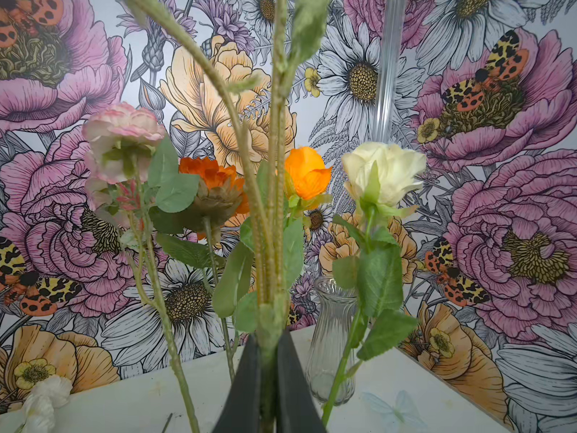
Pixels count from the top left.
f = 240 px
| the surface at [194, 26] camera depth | 484 millimetres. |
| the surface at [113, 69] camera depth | 424 millimetres. |
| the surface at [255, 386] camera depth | 67 millimetres. |
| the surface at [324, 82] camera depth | 669 millimetres. |
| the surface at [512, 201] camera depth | 544 millimetres. |
